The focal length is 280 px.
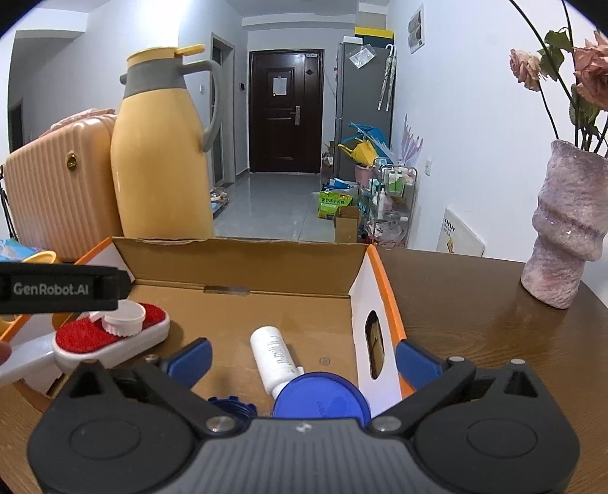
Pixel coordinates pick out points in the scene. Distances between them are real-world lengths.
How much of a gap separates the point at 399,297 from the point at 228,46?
4113 mm

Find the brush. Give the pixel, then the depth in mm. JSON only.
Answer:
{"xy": [113, 334], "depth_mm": 184}

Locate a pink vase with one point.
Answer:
[566,227]

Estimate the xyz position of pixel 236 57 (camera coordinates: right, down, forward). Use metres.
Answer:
(-0.996, -3.126, 3.096)

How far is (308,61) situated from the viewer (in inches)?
134.60

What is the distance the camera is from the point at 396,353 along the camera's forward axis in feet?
0.44

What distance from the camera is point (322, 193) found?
8.508ft

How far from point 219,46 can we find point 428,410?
13.392ft

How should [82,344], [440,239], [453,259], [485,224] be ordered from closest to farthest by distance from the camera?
[82,344], [453,259], [485,224], [440,239]

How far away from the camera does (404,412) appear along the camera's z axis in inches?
2.40

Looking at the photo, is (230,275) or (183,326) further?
(230,275)

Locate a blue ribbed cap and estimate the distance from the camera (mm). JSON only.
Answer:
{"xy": [230, 404], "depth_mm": 178}

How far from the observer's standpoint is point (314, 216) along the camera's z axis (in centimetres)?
280.1

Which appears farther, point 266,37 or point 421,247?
point 266,37

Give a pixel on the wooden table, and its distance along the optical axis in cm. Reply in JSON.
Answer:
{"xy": [474, 323], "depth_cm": 28.9}

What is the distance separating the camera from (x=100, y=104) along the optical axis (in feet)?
6.46

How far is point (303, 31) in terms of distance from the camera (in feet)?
10.26

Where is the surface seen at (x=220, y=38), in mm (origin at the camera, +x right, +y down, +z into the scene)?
(-1042, -2903, 2448)

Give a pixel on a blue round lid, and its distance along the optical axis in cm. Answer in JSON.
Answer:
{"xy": [321, 397], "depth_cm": 17.1}

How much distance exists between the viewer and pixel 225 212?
291.0 cm

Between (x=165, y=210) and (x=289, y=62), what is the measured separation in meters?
4.46

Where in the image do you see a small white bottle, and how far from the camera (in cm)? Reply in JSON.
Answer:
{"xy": [274, 353], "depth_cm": 21.4}

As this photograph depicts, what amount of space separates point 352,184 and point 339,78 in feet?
3.58
